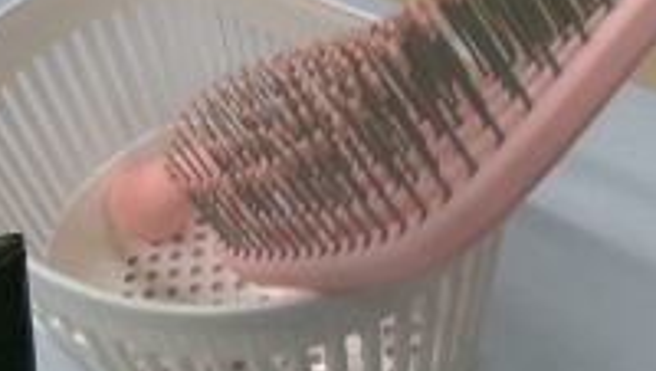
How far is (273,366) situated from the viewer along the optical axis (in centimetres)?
15.0

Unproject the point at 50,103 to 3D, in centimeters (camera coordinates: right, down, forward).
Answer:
(-9.3, -2.7, 23.6)

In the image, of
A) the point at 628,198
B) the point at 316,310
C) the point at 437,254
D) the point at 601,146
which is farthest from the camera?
the point at 601,146

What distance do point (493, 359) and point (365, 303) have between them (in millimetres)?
103

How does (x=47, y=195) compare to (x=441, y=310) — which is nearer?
(x=441, y=310)

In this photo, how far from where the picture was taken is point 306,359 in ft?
0.483

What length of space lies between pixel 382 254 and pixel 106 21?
172mm

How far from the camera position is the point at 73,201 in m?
0.248

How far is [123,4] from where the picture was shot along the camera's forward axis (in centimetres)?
24.1

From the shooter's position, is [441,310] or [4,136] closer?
[441,310]

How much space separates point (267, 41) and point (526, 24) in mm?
136

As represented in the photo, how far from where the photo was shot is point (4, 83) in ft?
0.708

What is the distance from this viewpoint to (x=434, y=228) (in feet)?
0.318

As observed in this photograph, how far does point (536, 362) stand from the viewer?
22.6cm

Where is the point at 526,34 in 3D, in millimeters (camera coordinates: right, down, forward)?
(28, -21, 101)

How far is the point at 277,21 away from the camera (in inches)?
8.61

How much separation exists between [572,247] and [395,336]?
12.3 cm
